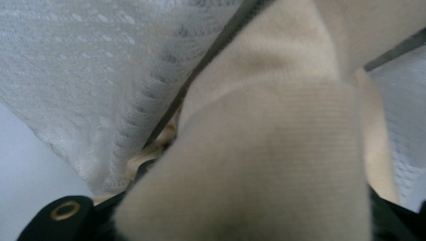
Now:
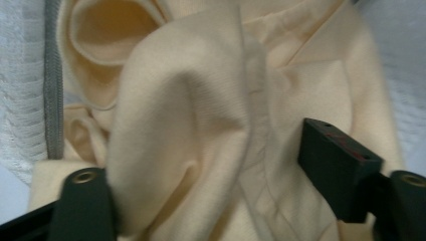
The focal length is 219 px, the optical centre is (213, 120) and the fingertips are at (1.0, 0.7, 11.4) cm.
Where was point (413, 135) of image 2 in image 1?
[406, 179]
